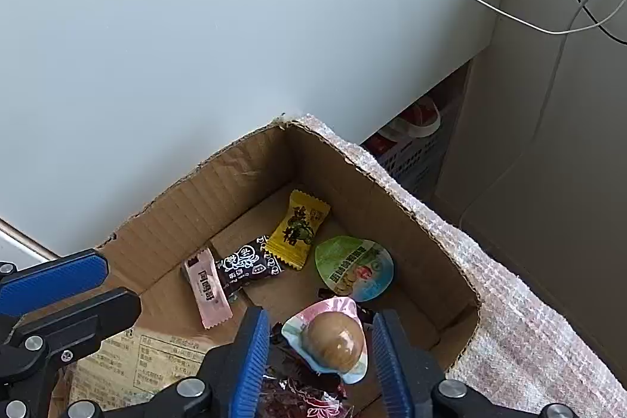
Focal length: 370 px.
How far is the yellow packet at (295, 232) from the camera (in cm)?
24.8
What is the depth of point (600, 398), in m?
0.173
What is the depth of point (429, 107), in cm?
58.8
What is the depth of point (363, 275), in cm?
20.9
